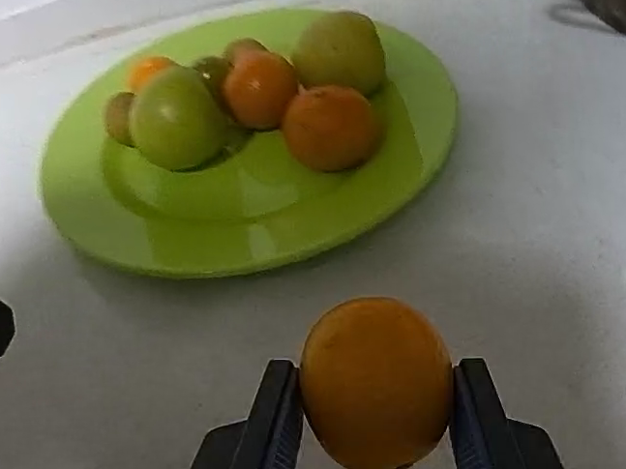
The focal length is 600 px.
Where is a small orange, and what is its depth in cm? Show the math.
Location: (374, 360)
Opposite edges: (301, 391), (451, 379)
Size in pixels = √((451 - 301)² + (391 - 379)²) = 150 px
True size ≈ 2.8 cm
Depth = focal length × true size / size in pixels = 600 × 2.8 / 150 = 11.2 cm
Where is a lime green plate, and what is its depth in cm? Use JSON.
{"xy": [256, 211], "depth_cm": 26.7}
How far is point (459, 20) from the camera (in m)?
0.401
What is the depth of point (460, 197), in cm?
27.5
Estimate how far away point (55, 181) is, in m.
0.273
